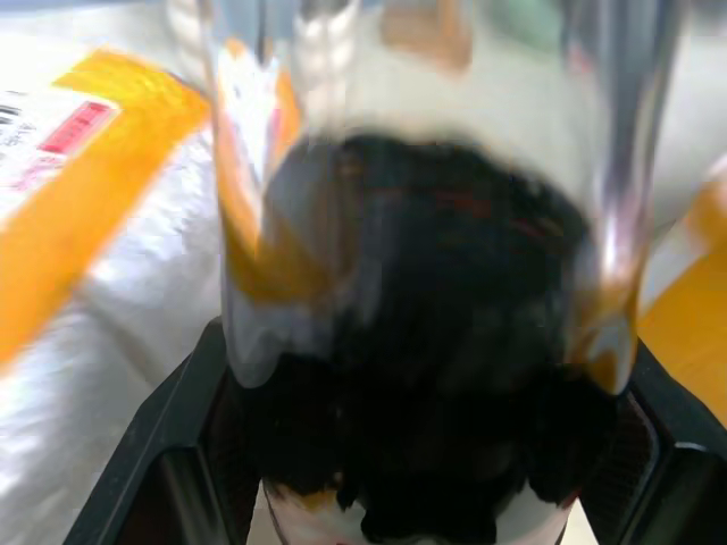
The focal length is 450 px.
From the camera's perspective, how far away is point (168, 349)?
0.370 ft

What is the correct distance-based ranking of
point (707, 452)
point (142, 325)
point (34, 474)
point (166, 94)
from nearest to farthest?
point (707, 452) → point (34, 474) → point (142, 325) → point (166, 94)

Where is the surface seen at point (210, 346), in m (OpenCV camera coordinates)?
(-0.026, 0.012, 0.076)

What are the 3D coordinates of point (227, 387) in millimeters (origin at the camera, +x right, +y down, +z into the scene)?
(-20, 17, 67)

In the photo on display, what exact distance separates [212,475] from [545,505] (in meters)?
0.05

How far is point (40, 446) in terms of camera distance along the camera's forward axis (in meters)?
0.08

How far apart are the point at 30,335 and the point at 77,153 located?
5.9cm

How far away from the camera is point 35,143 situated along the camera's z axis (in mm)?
123

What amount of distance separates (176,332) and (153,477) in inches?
2.45

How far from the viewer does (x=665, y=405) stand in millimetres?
63

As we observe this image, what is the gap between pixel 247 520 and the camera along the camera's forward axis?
0.231ft

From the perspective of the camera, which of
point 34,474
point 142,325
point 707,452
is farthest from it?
point 142,325

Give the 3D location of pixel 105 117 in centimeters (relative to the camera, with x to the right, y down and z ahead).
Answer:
(-7.8, -4.8, 13.4)

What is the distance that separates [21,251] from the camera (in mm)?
102

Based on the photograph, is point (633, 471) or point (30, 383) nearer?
point (633, 471)

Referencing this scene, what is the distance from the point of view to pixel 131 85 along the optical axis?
143 mm

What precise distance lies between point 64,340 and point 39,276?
17mm

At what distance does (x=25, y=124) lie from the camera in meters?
0.13

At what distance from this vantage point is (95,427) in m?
0.09

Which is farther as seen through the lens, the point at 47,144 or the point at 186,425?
the point at 47,144

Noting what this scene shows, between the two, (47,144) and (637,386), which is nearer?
(637,386)

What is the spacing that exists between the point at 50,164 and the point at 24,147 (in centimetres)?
1.0

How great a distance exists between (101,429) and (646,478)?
0.319 feet
